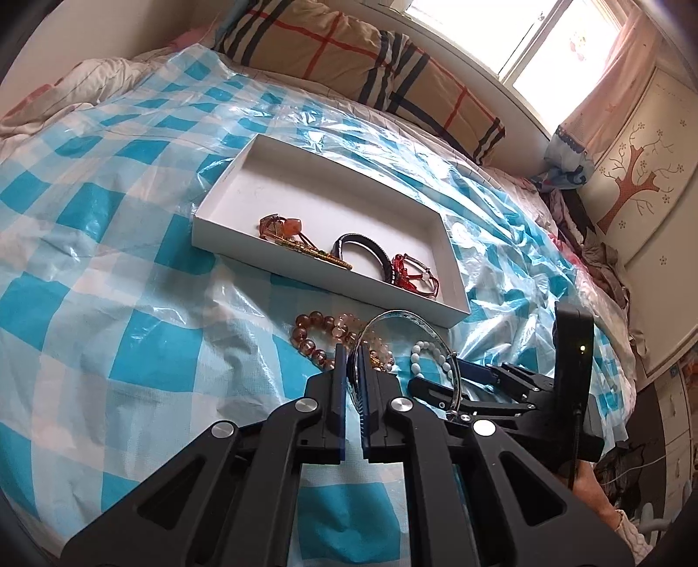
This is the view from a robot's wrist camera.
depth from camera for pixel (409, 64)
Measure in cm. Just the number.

73

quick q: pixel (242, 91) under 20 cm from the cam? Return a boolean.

False

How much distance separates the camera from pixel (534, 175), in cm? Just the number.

117

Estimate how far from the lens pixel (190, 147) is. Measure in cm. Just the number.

25

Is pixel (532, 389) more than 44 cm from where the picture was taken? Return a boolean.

False

